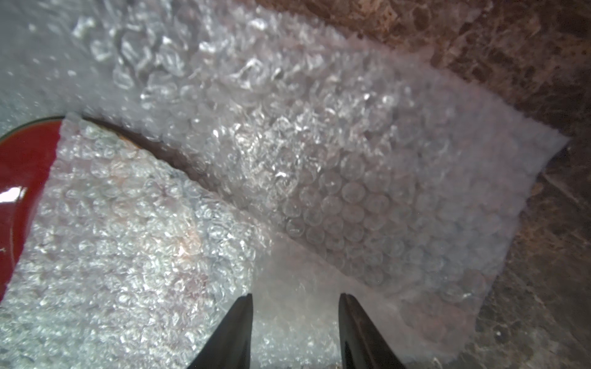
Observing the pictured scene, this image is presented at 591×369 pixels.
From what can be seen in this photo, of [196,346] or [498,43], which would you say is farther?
[196,346]

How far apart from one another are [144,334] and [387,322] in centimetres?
14.5

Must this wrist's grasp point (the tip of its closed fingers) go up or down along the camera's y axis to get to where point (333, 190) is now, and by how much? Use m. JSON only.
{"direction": "up", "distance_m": 0.050}

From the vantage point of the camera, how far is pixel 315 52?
111 millimetres

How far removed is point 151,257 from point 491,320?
7.70 inches

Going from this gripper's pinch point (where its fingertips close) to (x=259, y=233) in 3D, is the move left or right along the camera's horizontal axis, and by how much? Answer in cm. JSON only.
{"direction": "left", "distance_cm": 2.0}

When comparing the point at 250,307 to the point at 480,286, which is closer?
the point at 250,307

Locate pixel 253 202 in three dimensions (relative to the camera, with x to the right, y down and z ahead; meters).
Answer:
(-0.022, 0.007, 0.120)

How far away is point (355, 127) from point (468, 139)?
5.9 centimetres

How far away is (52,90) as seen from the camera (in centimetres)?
12.0

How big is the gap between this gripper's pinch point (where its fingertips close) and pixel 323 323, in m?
0.04

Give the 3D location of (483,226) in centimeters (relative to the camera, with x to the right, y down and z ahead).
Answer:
(10.3, 1.9, 11.2)

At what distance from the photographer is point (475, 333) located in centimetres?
11.8

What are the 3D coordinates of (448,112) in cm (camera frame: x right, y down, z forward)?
(8.1, -3.7, 10.8)

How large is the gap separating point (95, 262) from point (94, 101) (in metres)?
0.09

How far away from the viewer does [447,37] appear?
0.10 m

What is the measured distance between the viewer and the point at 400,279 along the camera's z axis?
11.9 centimetres

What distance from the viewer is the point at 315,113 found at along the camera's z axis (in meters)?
0.11

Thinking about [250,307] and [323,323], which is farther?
[323,323]

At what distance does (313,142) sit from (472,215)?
0.09 meters

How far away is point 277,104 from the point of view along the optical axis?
0.373 ft

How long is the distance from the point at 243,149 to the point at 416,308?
0.13 meters

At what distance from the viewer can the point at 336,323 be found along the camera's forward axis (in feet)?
0.40

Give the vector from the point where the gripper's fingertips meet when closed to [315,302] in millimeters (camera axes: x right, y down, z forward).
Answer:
(13, 11, 27)

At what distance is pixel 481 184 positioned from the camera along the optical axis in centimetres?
11.0
